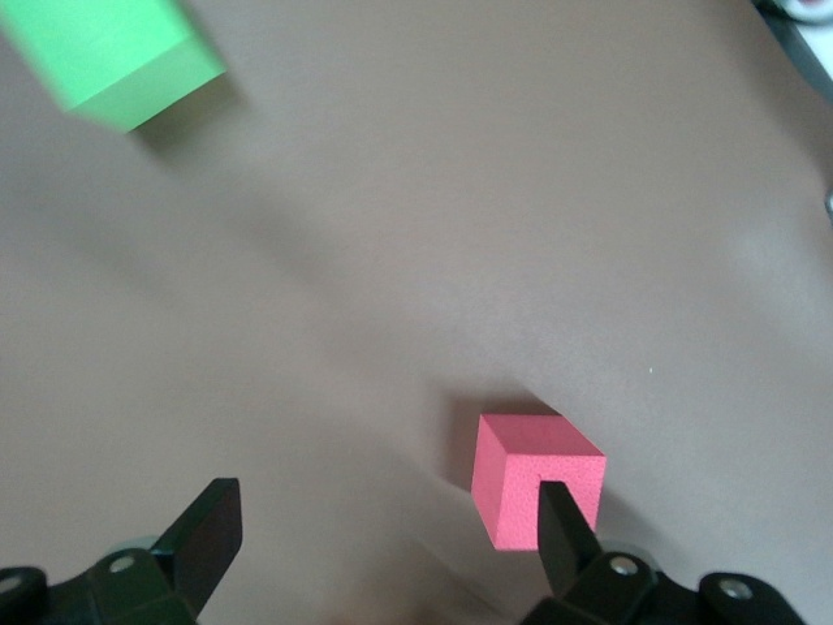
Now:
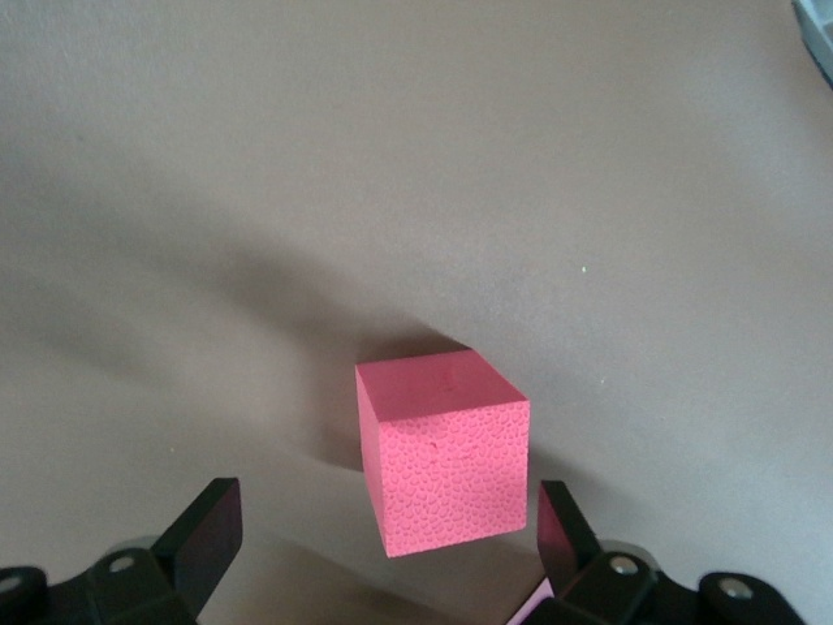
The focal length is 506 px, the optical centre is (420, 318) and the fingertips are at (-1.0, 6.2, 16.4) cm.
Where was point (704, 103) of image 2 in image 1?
[753, 265]
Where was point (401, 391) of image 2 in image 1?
[517, 436]
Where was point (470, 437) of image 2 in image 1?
[563, 474]
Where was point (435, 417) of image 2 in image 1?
[542, 456]
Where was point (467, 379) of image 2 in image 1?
[562, 435]
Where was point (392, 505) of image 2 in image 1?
[505, 512]
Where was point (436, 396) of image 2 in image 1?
[542, 444]
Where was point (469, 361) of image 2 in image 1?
[562, 423]
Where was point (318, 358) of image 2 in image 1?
[455, 406]
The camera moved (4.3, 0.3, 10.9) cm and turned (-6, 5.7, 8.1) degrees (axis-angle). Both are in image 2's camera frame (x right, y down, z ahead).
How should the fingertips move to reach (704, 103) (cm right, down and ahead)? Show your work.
Same point in image 1: (753, 265)
Lens distortion: small
Without the rotation = (753, 265) rotated by (6, -5.7, -8.1) degrees = (677, 174)
Shift in y = 174 - 103 = 71 px
Pixels from centre = 174 - 318 = -144 px
Depth = (focal length · move down - pixels from centre · move ahead) / shift = (506 · 0.3 - (-144) · 10.9) / 71 = (151.8 - (-1569.6)) / 71 = 1721.4 / 71 = 24.2 cm
Right of the camera ≈ 13.8 cm
Down from the camera ≈ -10.4 cm
Offset = (right, down, depth) - fingertips = (13.8, -10.4, 24.2) - (-1.0, 6.2, 16.4) = (14.8, -16.6, 7.8) cm
Would closing now pinch that exact spot? no
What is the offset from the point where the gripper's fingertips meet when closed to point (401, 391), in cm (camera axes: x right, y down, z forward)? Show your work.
Same point in image 1: (517, 436)
Lens distortion: small
Without the rotation = (517, 436) rotated by (6, -5.7, -8.1) degrees = (476, 369)
Shift in x = 476 - 401 = 75 px
Pixels from centre = 476 - 420 = 56 px
Depth = (focal length · move right - pixels from centre · move ahead) / shift = (506 · 4.3 - 56 · 10.9) / 75 = (2175.8 - 610.4) / 75 = 1565.4 / 75 = 20.9 cm
Right of the camera = (x - centre x) · depth / focal length = (401 - 420) · 20.9 / 506 = -0.8 cm
Down from the camera = (y - centre y) · depth / focal length = (391 - 318) · 20.9 / 506 = 3.0 cm
Offset = (right, down, depth) - fingertips = (-0.8, 3.0, 20.9) - (-1.0, 6.2, 16.4) = (0.2, -3.2, 4.5) cm
Would closing now pinch that exact spot? no
